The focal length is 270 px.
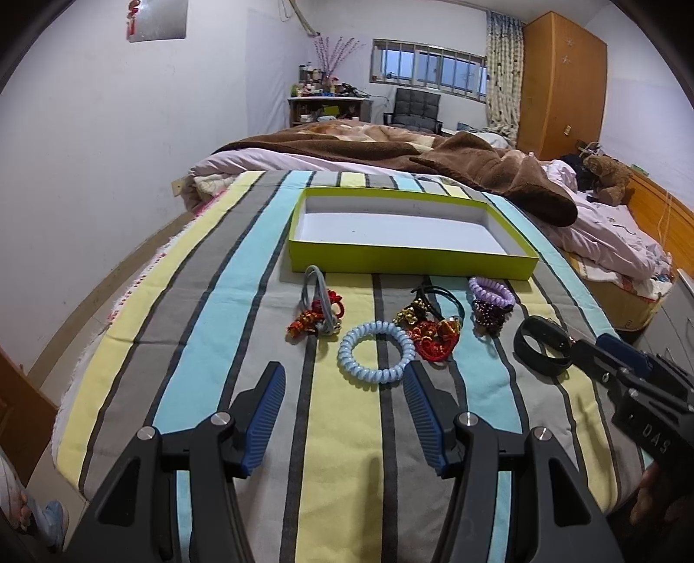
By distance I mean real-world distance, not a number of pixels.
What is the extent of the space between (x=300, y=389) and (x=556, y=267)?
37.4 cm

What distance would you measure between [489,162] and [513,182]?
14.9 cm

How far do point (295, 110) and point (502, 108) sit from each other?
6.585 ft

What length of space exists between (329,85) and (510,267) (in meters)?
2.795

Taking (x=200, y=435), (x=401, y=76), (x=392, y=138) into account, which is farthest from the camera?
(x=401, y=76)

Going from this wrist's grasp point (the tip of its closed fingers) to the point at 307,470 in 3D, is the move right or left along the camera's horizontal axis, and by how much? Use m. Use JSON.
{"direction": "left", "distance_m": 0.019}

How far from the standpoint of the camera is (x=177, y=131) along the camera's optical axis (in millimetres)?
1024

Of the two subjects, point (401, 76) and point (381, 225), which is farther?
point (401, 76)

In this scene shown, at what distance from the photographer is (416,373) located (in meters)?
0.106

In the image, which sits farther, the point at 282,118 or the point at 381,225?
the point at 282,118

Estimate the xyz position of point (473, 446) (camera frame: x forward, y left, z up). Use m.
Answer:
(0.062, -0.038, -0.043)

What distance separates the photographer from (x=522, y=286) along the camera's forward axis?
259 millimetres

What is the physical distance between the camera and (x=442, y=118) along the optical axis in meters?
2.068

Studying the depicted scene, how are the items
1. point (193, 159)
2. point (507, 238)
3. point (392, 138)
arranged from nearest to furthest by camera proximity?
point (507, 238)
point (392, 138)
point (193, 159)

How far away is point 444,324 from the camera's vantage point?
0.612 ft

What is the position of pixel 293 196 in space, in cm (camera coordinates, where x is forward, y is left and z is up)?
(39.3, 7.7, 16.1)

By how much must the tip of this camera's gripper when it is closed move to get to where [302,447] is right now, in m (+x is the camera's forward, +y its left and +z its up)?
(0.004, 0.022, -0.050)

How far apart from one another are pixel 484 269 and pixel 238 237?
0.925 feet

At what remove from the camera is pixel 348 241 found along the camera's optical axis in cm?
29.5

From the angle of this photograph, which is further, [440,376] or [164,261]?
[164,261]

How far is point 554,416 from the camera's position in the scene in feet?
0.457

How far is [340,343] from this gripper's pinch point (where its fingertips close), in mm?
59

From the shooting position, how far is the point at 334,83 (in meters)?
2.039

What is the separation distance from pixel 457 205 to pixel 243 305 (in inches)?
12.88

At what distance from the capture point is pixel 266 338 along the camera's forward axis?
7.65 inches

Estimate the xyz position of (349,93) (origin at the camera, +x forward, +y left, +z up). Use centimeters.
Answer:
(191.6, -6.1, 187.8)

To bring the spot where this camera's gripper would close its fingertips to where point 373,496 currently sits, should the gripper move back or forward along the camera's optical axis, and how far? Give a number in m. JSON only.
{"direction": "back", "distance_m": 0.018}
